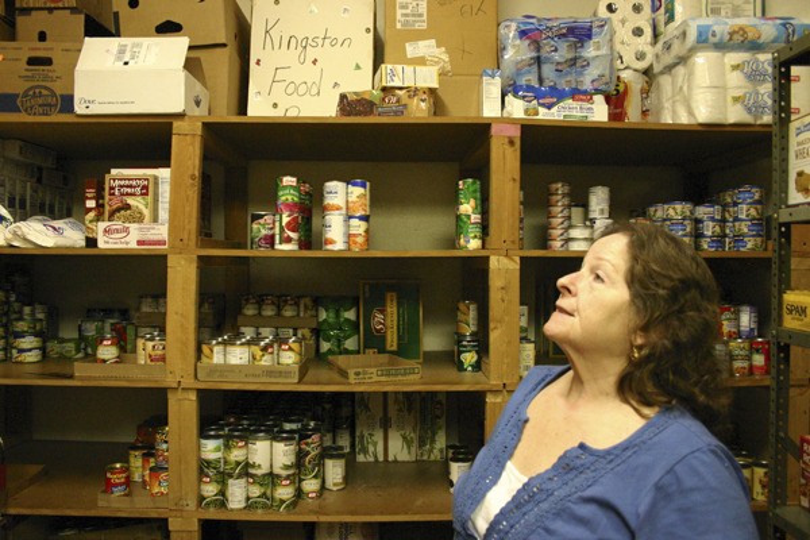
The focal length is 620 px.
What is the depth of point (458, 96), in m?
2.236
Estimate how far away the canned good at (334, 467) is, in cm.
218.4
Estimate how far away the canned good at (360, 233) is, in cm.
208.6
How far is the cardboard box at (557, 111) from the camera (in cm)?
211.5
